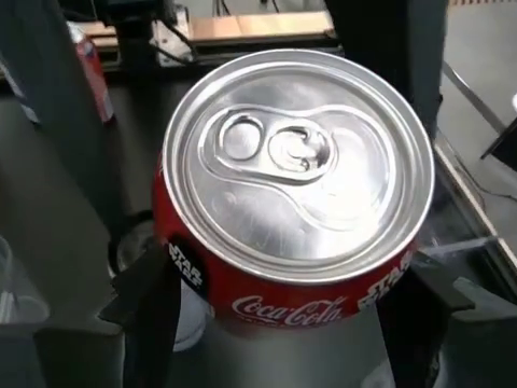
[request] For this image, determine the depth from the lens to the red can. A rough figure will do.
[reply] 7 centimetres
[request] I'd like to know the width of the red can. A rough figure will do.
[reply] 6 centimetres
